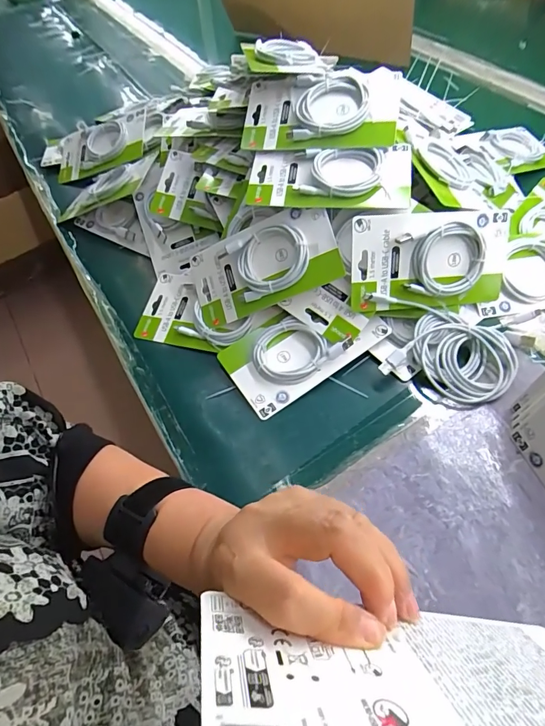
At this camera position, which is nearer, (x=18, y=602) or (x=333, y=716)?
(x=333, y=716)

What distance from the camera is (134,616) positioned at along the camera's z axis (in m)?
0.266

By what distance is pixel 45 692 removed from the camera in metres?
0.177

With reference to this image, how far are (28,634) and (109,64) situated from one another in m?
1.196

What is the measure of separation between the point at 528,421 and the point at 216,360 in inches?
12.89

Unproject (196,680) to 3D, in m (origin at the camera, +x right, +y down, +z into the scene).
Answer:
(-0.053, 0.221, 0.293)

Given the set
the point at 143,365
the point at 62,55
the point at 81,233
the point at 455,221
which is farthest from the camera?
the point at 62,55

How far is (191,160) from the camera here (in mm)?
577

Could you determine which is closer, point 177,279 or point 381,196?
point 381,196

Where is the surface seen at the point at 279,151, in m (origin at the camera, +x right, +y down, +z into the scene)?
(0.008, -0.249, 0.494)

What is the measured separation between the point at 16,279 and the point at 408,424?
1676mm

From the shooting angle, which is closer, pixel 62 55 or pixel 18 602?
pixel 18 602

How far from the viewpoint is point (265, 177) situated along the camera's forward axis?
48.8 centimetres

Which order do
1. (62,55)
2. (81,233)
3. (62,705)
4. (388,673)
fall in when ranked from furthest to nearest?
(62,55), (81,233), (62,705), (388,673)

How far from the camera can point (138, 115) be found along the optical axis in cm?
71.1

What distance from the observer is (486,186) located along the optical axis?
0.526 metres

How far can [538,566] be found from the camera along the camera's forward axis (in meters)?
0.349

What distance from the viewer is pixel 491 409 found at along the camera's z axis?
434mm

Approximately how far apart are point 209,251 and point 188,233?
0.093 m

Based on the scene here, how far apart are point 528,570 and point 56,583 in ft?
1.158

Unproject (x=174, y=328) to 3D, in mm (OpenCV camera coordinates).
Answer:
(-121, -43, 516)

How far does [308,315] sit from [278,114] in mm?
244

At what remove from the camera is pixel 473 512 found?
0.377 metres
